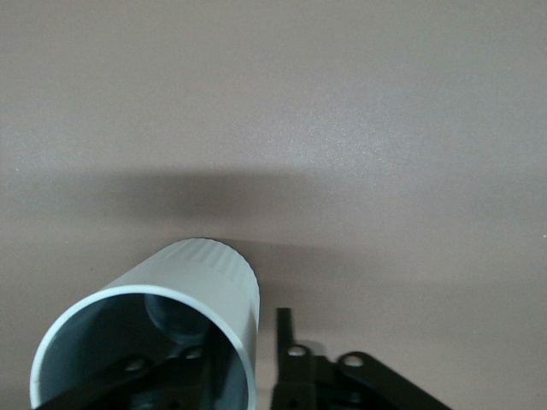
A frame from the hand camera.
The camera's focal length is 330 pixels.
**Guess how far the cup seen at (201, 283) is from the lens. Measure in centimeters. Number only.**
14.1

**How far does pixel (316, 286) lie from the point of view of this shot in centimeters? Number only.**
21.6

**Need depth of pixel (26, 319) from the camera. Measure in centimeters. Number only.**
22.1

